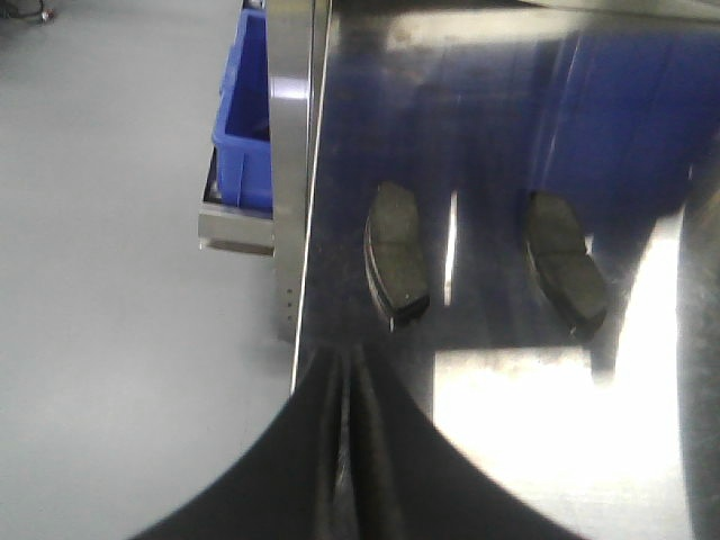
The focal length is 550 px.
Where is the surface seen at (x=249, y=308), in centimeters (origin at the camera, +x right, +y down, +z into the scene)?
(-20.8, 12.9, 119.1)

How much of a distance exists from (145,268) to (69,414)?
1.093 ft

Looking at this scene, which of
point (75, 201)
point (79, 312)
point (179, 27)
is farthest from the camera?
point (179, 27)

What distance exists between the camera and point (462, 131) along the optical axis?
1.426 ft

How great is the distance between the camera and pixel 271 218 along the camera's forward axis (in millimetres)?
905

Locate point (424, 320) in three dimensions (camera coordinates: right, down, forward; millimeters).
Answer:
(46, 42, 327)

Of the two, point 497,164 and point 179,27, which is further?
point 179,27

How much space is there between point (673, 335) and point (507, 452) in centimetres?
13.8

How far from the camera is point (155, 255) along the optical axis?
1.253m

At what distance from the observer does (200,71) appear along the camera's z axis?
1.632 meters

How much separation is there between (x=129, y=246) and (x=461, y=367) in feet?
3.607

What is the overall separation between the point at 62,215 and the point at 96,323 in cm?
30.6

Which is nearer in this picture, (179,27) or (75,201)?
(75,201)

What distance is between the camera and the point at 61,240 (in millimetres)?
1250

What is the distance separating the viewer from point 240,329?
116.3 centimetres

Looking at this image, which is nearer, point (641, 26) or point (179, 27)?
point (641, 26)

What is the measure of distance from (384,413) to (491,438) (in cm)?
21.9

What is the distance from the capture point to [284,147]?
71.6cm

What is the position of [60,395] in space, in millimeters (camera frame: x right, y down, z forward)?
(-534, 275, 1053)

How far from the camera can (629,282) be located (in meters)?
0.360

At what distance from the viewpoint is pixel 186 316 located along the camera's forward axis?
3.837 ft

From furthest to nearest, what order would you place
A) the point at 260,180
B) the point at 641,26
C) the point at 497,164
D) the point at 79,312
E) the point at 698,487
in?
1. the point at 79,312
2. the point at 260,180
3. the point at 641,26
4. the point at 497,164
5. the point at 698,487

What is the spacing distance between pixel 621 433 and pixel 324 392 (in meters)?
0.257
